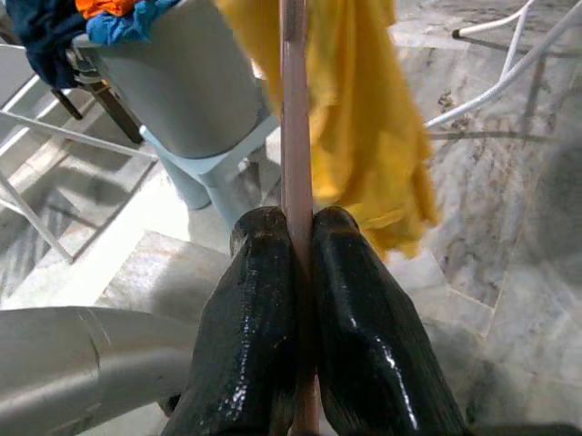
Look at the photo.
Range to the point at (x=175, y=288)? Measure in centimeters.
about 94.4 centimeters
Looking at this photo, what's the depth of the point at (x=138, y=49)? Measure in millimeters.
about 543 millimeters
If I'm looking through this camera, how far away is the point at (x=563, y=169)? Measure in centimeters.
about 86.1 centimeters
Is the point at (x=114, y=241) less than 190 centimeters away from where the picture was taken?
yes
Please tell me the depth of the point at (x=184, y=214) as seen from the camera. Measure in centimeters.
about 108.6 centimeters
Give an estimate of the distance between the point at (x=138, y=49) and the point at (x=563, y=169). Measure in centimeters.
about 93.4 centimeters
